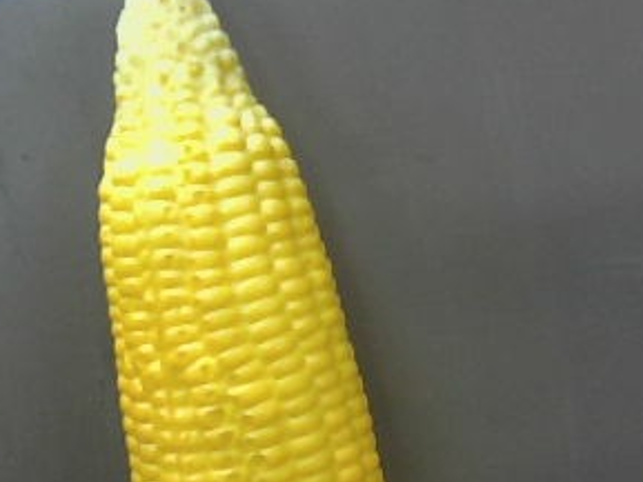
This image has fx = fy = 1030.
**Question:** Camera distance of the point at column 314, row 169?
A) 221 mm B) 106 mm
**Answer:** A

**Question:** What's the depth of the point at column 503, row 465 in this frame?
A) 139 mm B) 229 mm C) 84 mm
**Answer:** B

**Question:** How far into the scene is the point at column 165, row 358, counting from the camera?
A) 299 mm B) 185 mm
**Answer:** B

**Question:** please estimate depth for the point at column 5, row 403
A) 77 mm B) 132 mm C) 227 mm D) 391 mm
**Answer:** C

